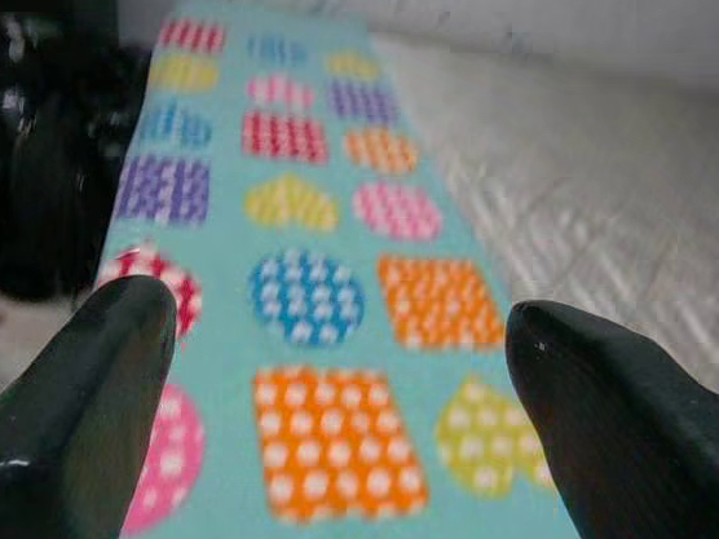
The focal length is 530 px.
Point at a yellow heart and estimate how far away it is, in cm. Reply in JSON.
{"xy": [286, 199], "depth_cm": 70.4}
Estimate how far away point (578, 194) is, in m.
0.893
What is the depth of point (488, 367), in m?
0.552
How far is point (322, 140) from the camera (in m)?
0.840
